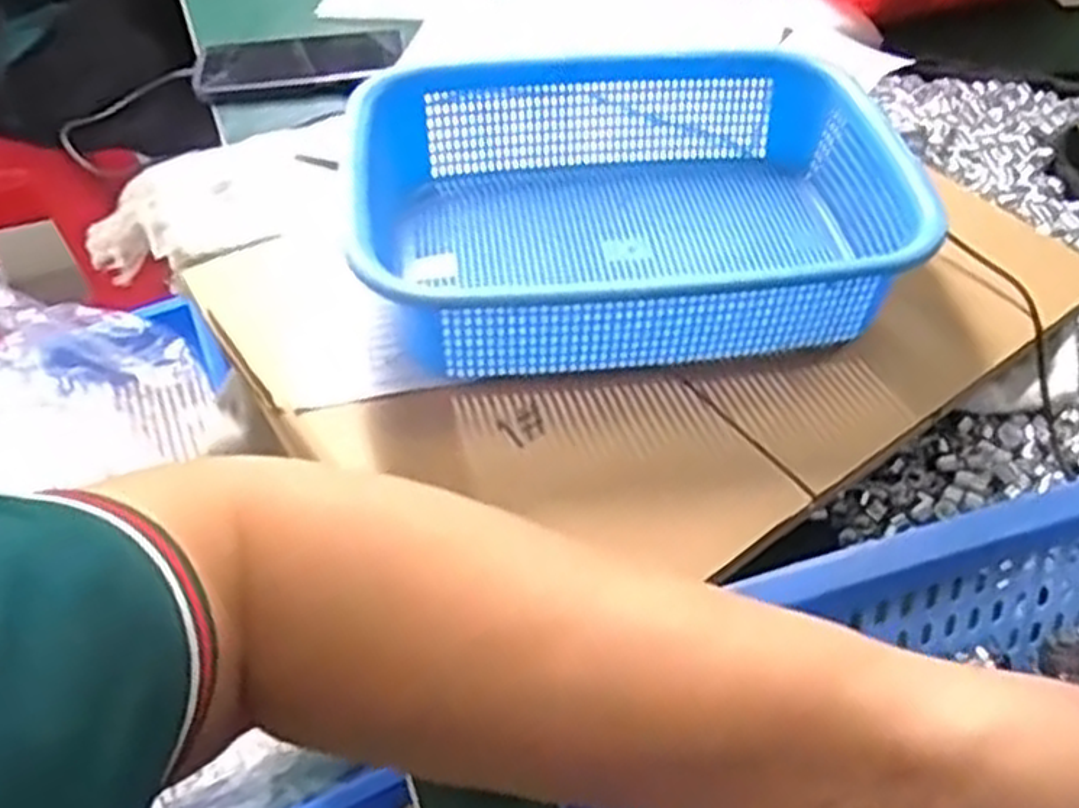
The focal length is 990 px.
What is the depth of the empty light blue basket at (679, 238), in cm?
52.1
